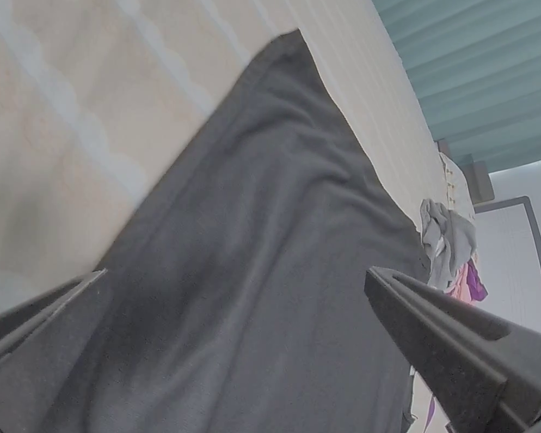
what is distance of the surface at (410, 43) to the camera
I need it in mm. Answer in a sentence.

It's roughly 1292 mm from the lens.

How far does the camera sit from the surface at (93, 128)? I need it in mm. Answer in a sentence.

Its depth is about 120 mm.

Is the camera more than 30 mm away from the surface at (40, 316)?

yes

